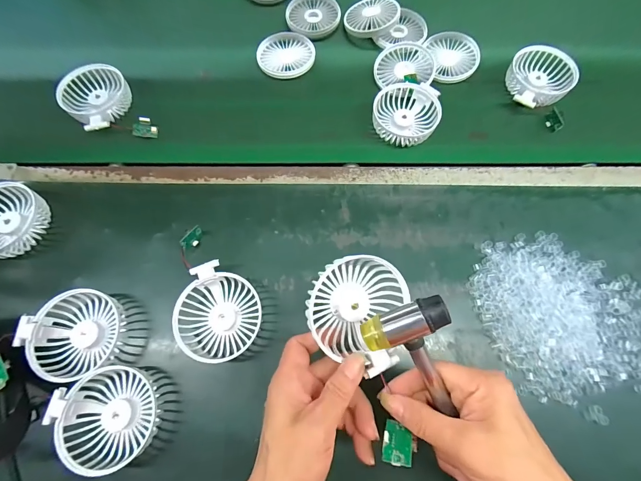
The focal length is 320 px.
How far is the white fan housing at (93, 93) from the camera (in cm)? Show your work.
Opposite edges: (71, 71), (119, 118)
Physical size: about 9.4 cm
Size in pixels = sqrt((119 - 71)^2 + (118 - 71)^2) = 67 px
Distance from the camera = focal length * physical size / size in pixels = 320 * 9.4 / 67 = 44.9 cm
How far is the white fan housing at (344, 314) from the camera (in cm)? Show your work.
Opposite edges: (365, 254), (366, 378)
Physical size: about 10.6 cm
Size in pixels = sqrt((366 - 365)^2 + (378 - 254)^2) = 124 px
Distance from the camera = focal length * physical size / size in pixels = 320 * 10.6 / 124 = 27.4 cm
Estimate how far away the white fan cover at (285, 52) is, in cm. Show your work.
Opposite edges: (256, 55), (315, 55)
Physical size: about 9.2 cm
Size in pixels = 315 - 256 = 59 px
Distance from the camera = focal length * physical size / size in pixels = 320 * 9.2 / 59 = 49.9 cm
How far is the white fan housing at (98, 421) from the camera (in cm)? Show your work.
Opposite edges: (42, 421), (155, 421)
Physical size: about 11.0 cm
Size in pixels = 155 - 42 = 113 px
Distance from the camera = focal length * physical size / size in pixels = 320 * 11.0 / 113 = 31.2 cm
